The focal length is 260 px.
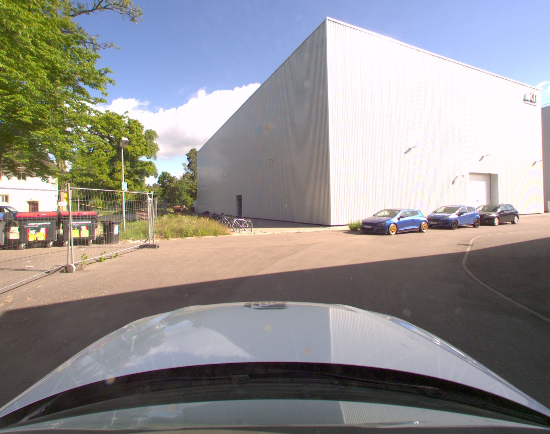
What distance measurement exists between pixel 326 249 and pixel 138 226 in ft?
38.8

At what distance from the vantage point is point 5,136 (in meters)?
11.7

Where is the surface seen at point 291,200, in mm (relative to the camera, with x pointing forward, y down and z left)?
(23040, -1481, -1343)

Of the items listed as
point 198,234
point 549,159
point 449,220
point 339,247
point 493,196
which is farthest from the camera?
point 549,159

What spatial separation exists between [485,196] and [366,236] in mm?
22543

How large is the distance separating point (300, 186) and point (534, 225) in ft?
52.9

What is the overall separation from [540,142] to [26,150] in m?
46.3

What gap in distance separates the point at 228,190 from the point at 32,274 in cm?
3419

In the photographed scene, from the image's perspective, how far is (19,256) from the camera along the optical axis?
7885 mm

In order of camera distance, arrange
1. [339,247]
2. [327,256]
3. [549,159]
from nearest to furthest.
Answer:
[327,256]
[339,247]
[549,159]

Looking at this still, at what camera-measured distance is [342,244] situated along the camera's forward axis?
1039 cm

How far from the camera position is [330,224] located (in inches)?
726

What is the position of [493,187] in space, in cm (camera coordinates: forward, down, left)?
(2832, -306, -2241)

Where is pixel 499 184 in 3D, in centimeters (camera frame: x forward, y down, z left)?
(2795, -337, -2267)

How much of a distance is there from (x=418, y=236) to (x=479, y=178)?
19.8 meters

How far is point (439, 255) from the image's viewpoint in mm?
8784

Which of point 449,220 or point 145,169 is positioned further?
point 145,169

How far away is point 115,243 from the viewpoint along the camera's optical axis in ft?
36.9

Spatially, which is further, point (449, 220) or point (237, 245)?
point (449, 220)

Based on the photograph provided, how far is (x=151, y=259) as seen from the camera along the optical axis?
742cm

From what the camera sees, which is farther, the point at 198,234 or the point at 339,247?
the point at 198,234

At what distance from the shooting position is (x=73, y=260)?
7336mm

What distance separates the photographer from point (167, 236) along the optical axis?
13.0 metres
